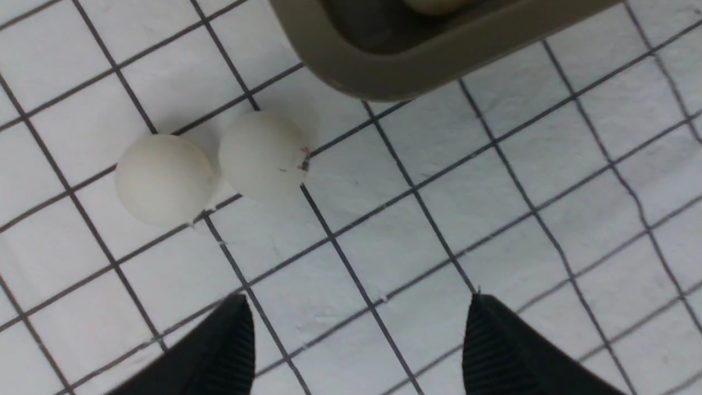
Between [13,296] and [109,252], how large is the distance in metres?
0.051

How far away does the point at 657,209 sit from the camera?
283 mm

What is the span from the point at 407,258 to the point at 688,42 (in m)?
0.200

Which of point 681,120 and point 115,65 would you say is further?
point 681,120

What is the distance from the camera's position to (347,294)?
10.46 inches

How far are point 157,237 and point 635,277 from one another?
25.7 centimetres

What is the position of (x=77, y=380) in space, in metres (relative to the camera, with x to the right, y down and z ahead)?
(-0.136, 0.091, 0.253)

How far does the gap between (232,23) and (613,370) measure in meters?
0.277

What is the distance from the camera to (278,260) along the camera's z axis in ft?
0.862

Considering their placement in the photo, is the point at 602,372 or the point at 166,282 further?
the point at 602,372

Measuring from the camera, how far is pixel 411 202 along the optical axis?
270 mm

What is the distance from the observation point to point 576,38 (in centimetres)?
28.0

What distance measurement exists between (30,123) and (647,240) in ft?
1.082

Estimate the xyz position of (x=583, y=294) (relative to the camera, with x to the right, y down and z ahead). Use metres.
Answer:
(0.127, 0.053, 0.278)

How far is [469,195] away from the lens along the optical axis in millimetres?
273

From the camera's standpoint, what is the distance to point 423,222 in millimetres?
270

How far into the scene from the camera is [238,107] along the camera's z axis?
0.262 metres

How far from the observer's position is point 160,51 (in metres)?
0.258

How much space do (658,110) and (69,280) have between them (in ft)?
1.068

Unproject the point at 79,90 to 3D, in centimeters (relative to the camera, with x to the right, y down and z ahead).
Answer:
(-13.5, -5.3, 25.4)

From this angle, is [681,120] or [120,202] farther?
[681,120]

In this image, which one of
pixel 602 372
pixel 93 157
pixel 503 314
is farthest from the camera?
pixel 602 372

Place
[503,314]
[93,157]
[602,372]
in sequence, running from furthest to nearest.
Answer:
[602,372], [93,157], [503,314]
